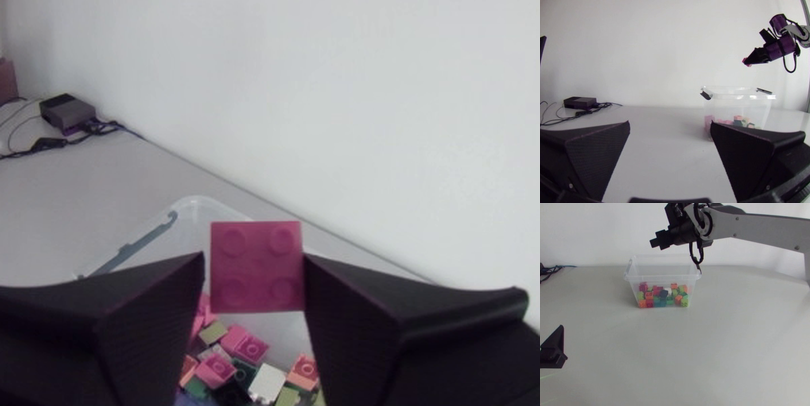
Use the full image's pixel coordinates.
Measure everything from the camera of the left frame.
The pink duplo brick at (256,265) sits 0.124 m from the camera.
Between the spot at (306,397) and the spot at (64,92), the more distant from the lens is the spot at (64,92).
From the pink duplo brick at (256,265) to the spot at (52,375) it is 0.091 m.
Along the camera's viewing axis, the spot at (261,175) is 0.603 m out.
